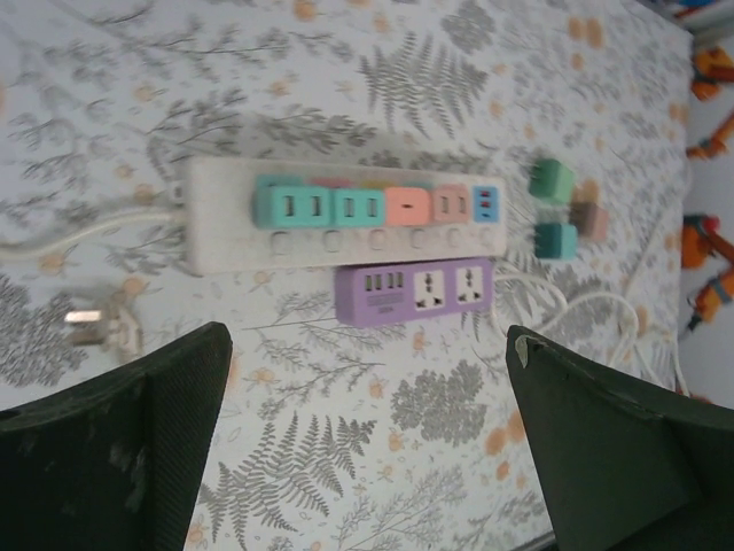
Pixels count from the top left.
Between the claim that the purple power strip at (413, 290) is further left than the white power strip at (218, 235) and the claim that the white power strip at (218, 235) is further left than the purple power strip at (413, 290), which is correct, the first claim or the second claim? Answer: the second claim
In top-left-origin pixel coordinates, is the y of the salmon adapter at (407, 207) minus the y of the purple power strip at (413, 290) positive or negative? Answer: negative
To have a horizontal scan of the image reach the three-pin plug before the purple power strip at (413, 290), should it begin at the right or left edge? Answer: left
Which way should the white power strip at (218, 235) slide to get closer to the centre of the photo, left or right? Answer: right
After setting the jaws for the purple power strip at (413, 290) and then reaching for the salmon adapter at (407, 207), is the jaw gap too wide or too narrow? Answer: too wide
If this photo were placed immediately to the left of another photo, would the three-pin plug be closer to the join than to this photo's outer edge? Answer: no
